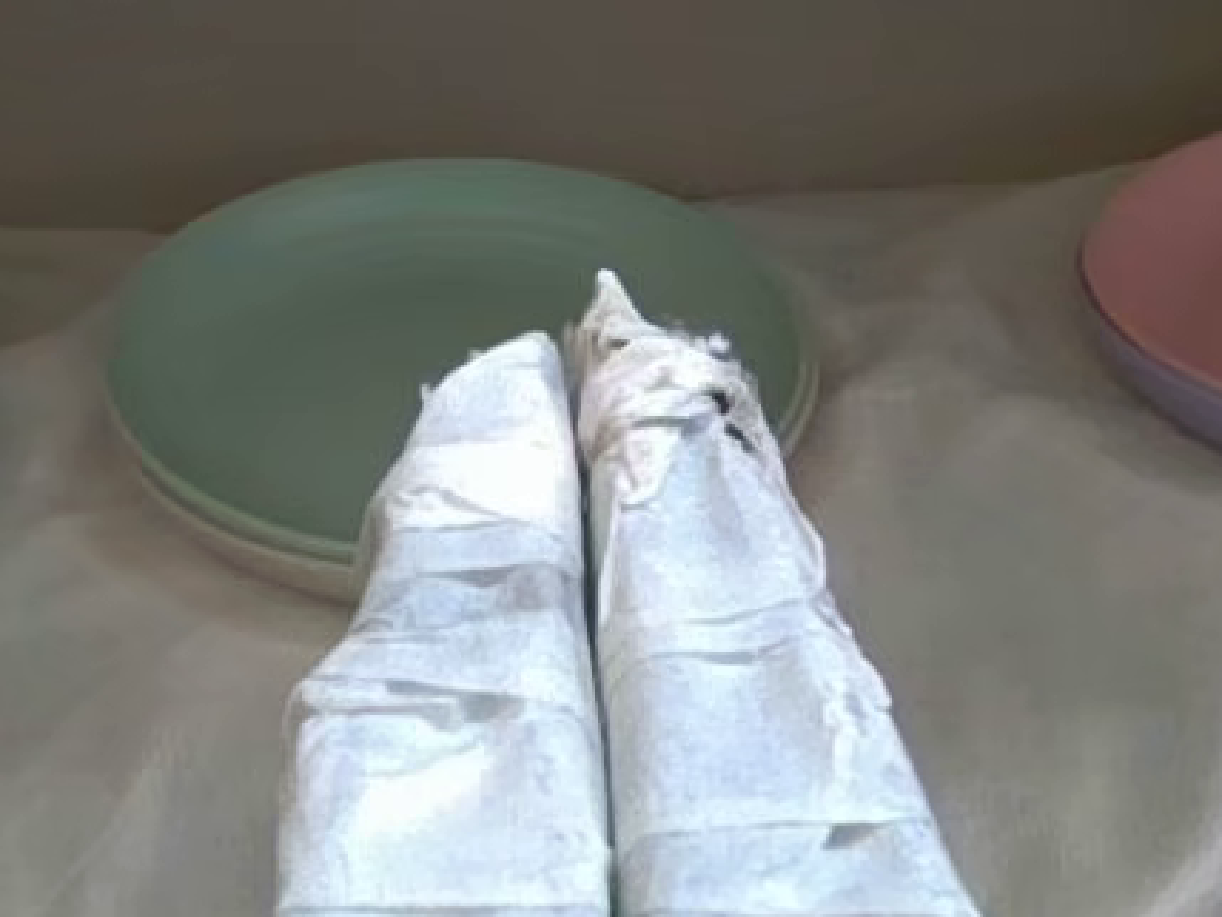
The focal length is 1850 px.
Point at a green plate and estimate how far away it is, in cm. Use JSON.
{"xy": [320, 297], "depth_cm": 56.1}
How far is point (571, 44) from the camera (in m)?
0.68
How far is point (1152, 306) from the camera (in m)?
0.51
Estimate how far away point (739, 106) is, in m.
0.69
